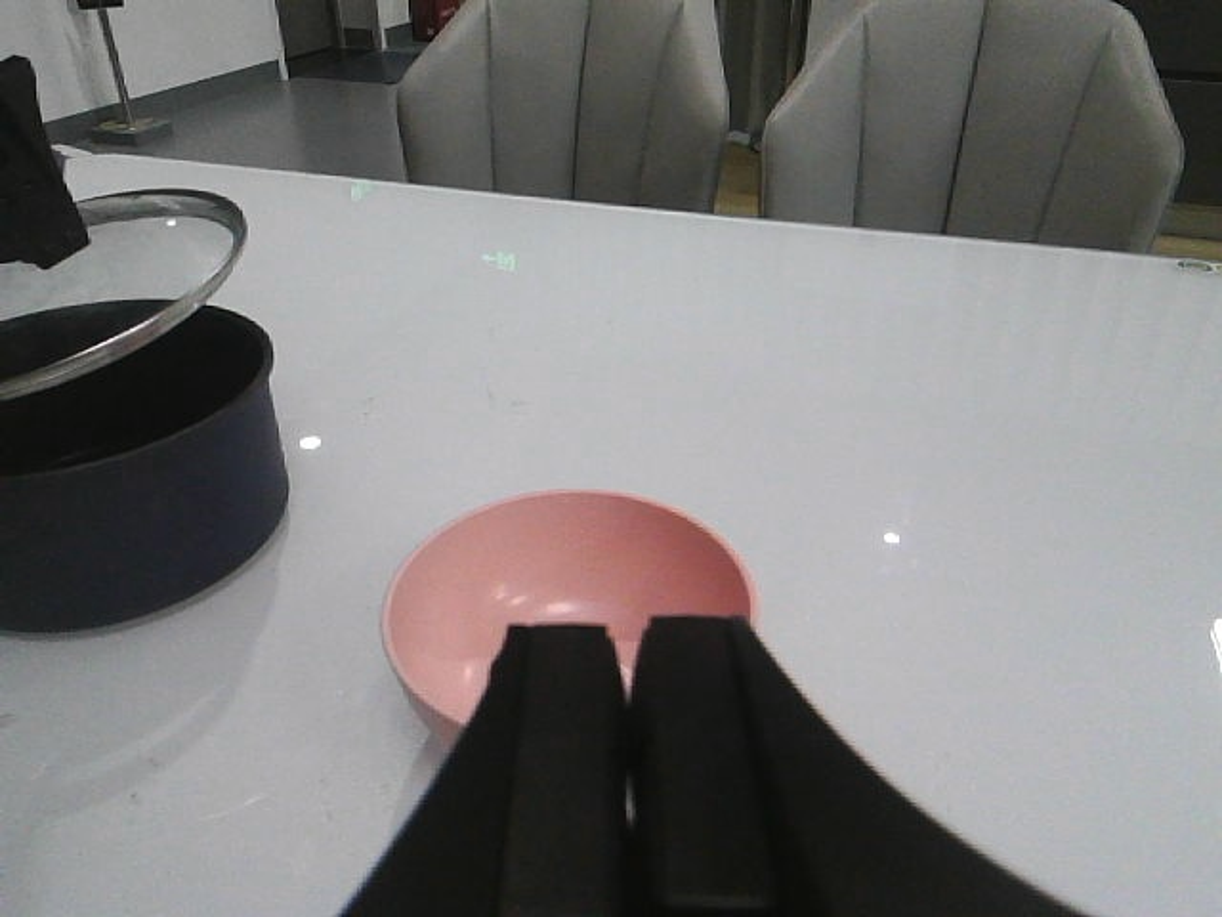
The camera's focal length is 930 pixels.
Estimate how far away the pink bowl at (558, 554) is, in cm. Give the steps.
True size: about 14.1 cm
Edges: (386, 644), (722, 542)
Size in the image = sqrt((722 - 386)^2 + (644 - 542)^2) = 351 px
Distance from the camera = focal length * true size / size in the image = 930 * 14.1 / 351 = 37.4 cm
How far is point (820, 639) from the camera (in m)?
0.41
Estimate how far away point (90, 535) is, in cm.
38.4
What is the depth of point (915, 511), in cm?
48.5
